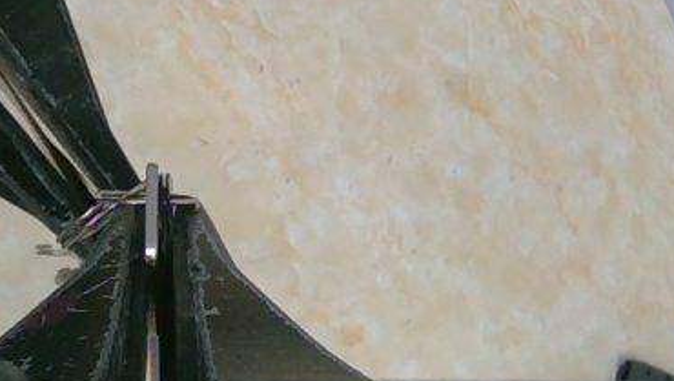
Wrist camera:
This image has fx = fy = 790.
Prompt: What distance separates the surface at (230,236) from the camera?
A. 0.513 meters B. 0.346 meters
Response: A

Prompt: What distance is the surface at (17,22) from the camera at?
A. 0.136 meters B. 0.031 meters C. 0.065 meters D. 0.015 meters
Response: A

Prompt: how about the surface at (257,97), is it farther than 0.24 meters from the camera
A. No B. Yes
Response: B

